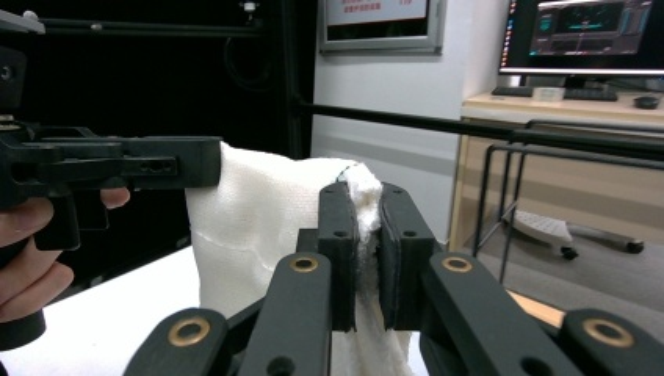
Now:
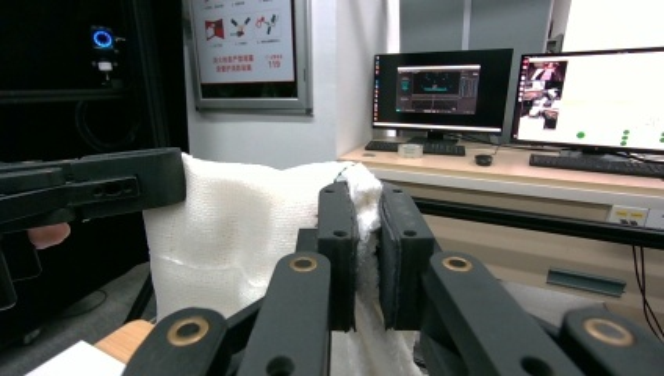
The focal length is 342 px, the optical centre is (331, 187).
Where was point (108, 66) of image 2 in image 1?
[252, 6]
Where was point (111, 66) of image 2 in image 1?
[255, 6]
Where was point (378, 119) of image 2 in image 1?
[506, 65]
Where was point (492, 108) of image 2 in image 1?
[659, 47]
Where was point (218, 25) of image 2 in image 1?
out of view
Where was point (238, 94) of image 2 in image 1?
[364, 35]
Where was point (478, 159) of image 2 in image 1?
[638, 101]
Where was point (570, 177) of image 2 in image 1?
out of view
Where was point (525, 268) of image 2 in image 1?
out of view
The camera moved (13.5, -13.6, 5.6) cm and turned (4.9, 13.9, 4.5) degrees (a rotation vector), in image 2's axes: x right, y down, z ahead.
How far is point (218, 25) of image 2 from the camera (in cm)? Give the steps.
In image 1: out of view, so can't triangulate
Depth by eye ≈ 146.7 cm
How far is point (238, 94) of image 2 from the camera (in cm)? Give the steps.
In image 1: (364, 35)
Lens distortion: small
Corrected for the turn = (364, 35) rotated by (-4.9, -13.9, -4.5) degrees = (270, 69)
Shift in x = 270 − 238 = 32 px
Pixels from centre = 270 − 331 = -61 px
Depth = (focal length × move right − pixels from centre × move ahead) / shift = (342 × 13.5 − (-61) × 5.6) / 32 = (4617 − (-341.6)) / 32 = 4958.6 / 32 = 155.0 cm
